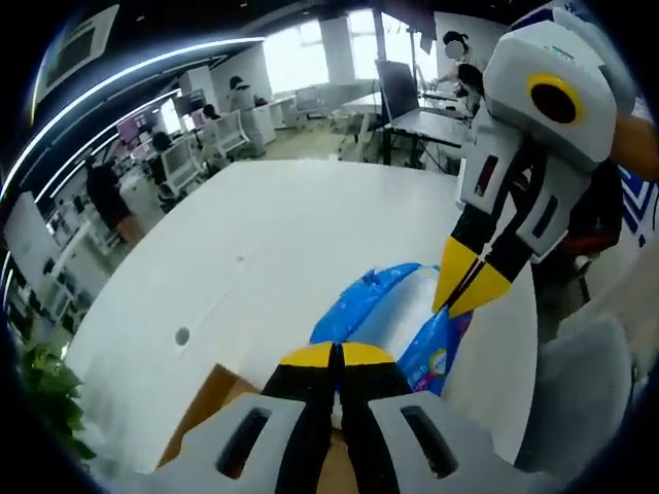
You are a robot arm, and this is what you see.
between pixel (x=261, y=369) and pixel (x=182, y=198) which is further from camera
pixel (x=182, y=198)
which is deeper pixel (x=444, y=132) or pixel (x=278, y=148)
pixel (x=278, y=148)
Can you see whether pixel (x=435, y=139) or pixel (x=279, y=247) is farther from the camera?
pixel (x=435, y=139)
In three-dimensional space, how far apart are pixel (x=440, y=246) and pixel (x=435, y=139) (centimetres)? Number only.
39.5
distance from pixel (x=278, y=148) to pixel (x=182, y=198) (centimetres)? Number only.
190.8
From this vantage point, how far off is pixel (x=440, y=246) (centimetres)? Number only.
39.4
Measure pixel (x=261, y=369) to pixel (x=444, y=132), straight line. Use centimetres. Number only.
81.4
